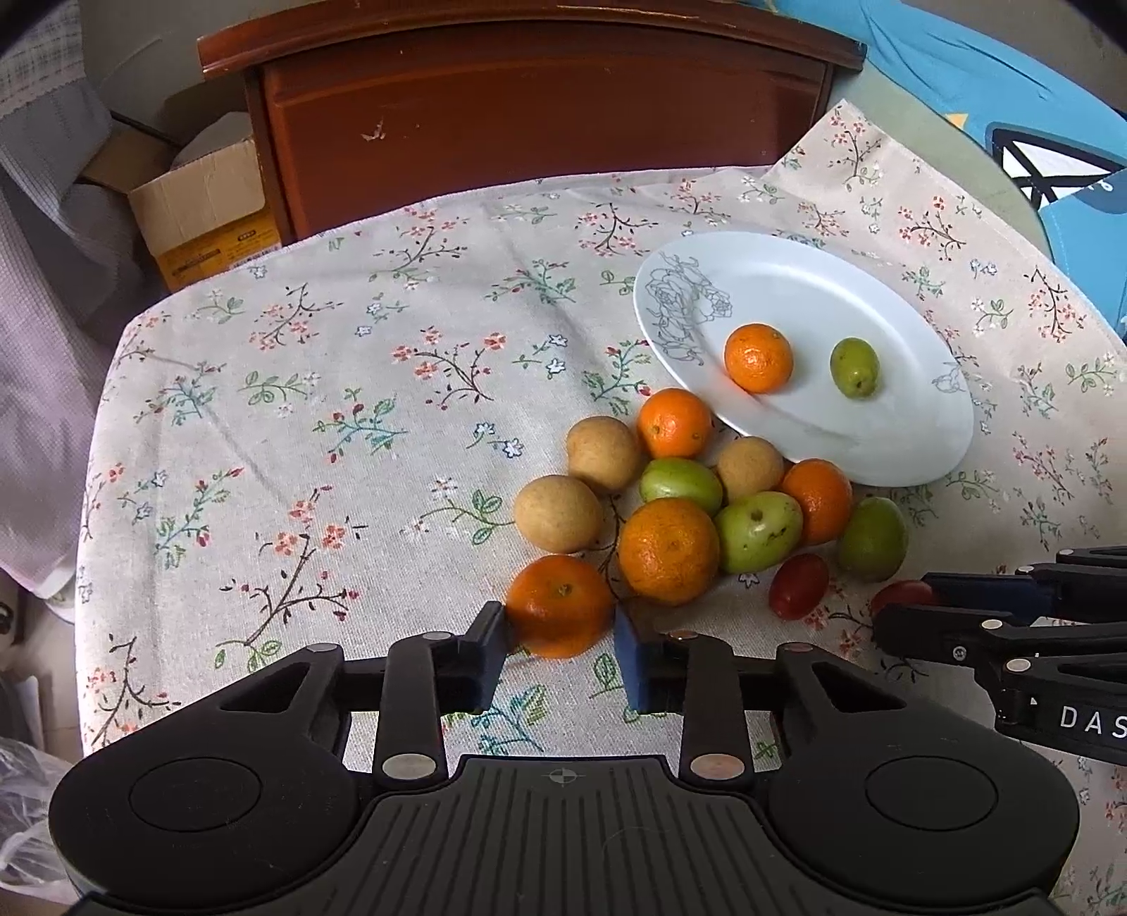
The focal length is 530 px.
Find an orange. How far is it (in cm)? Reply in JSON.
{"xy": [670, 542], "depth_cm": 16.2}
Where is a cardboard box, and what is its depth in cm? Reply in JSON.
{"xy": [205, 218], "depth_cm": 33.1}
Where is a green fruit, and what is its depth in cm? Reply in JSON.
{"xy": [761, 529], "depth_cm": 16.5}
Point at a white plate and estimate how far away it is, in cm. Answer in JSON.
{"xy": [698, 287], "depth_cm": 27.8}
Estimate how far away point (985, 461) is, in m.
0.229
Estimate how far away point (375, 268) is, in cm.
28.4
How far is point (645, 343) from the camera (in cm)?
25.5
